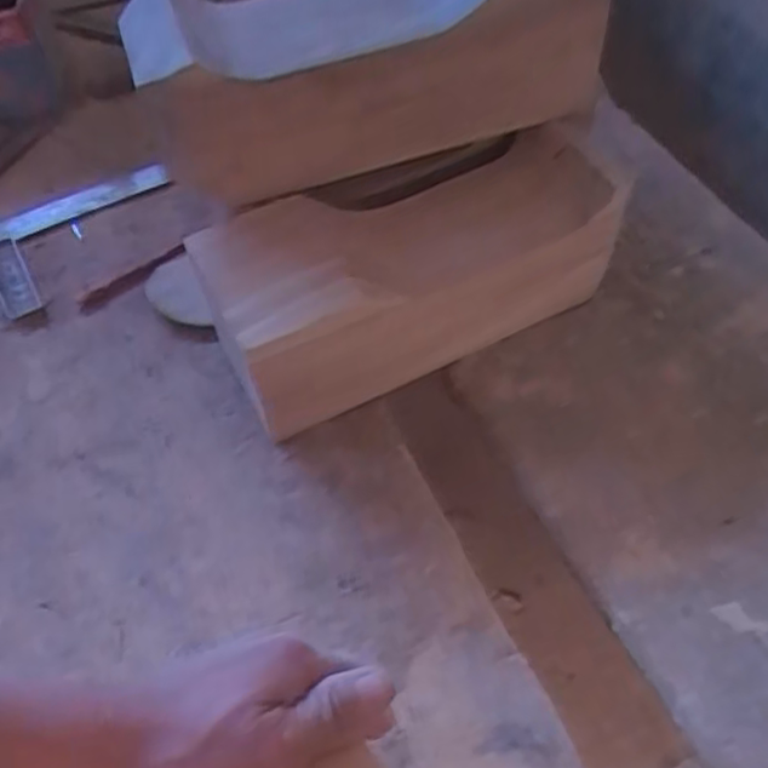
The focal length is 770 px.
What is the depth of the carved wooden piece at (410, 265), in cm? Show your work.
Endpoints: (222, 343), (623, 169)
Physical size ≈ 32.4 cm
Size in the image = sqrt((623 - 222)^2 + (343 - 169)^2) = 437 px
Depth = focal length * physical size / size in the image = 770 * 32.4 / 437 = 57.1 cm
